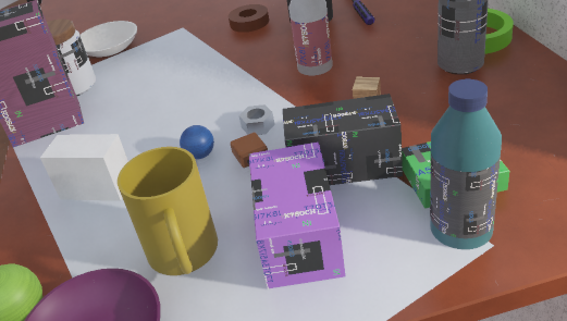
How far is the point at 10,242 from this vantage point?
2.149ft

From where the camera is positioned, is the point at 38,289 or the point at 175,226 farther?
the point at 38,289

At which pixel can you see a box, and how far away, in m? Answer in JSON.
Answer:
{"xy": [21, 72], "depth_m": 0.751}

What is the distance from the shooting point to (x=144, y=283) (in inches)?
21.53

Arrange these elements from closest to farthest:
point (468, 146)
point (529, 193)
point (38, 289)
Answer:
point (468, 146) → point (38, 289) → point (529, 193)

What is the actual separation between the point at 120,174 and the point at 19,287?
0.447 ft

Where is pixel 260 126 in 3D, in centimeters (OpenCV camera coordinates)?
(-2.9, -4.3, 74.0)

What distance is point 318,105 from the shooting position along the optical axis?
656mm

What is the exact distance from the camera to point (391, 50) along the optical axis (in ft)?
2.85

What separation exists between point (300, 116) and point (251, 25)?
0.39 meters

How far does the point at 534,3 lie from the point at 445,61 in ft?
0.51

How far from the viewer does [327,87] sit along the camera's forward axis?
81.4 centimetres

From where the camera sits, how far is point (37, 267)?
0.62 metres

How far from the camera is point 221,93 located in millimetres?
842

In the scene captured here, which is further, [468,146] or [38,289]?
[38,289]

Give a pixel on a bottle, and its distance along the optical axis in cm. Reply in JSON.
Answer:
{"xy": [465, 169], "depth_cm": 50.3}

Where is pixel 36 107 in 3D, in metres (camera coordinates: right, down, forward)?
(-0.342, -0.074, 0.786)

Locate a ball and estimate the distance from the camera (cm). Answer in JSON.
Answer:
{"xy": [197, 140], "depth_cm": 69.8}

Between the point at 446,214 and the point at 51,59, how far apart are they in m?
0.54

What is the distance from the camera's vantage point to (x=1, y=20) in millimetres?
728
